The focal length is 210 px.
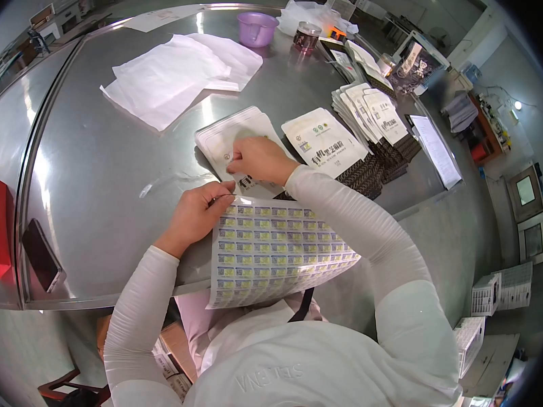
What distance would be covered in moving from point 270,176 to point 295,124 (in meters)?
0.191

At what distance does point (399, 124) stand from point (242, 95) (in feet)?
1.572

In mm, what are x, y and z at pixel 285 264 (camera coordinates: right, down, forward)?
(23, 98, 330)

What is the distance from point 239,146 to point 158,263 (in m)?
0.217

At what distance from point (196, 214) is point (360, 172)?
1.161ft

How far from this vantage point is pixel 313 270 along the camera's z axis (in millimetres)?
352

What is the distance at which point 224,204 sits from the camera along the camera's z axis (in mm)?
317

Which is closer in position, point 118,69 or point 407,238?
point 407,238

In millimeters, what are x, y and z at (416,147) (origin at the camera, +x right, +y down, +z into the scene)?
(444, -172, 509)

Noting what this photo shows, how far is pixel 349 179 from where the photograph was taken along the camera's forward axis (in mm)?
422

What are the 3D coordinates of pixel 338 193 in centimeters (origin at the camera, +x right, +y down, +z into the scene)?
(9.0, -1.4, 27.2)

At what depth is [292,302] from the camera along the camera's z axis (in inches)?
17.70

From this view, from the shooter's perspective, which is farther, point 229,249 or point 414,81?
point 414,81

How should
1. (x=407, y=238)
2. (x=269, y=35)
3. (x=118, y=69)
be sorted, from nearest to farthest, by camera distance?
(x=407, y=238) < (x=118, y=69) < (x=269, y=35)

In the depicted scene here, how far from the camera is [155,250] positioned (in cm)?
24.7

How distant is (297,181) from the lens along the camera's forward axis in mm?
282

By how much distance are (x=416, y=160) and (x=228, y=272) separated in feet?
4.770

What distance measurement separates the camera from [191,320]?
1.348ft

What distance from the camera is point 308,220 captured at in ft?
1.181

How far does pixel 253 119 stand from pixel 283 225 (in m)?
0.208

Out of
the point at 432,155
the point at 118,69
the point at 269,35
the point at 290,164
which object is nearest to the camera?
the point at 290,164

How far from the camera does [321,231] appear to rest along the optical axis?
364 mm

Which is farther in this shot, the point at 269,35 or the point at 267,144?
the point at 269,35
